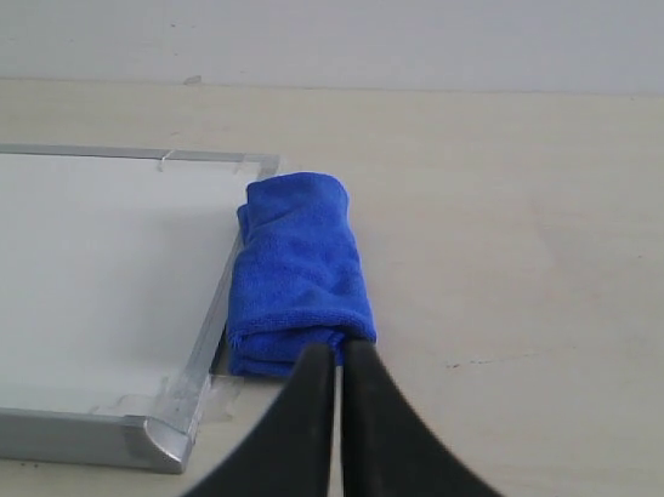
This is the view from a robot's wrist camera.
In this picture, how far from the camera is the point at x=336, y=270? (Unit: millimeters) Digits only.
Answer:
380
In this picture, how far from the camera is the point at x=362, y=78? (Unit: millimeters) Digits only.
Answer:
643
In this picture, how far from the camera is the point at x=288, y=229? (Unit: millimeters) Digits only.
Answer:
381
In this picture, how far from the camera is the point at x=658, y=76? (Unit: millimeters) Digits only.
Answer:
606
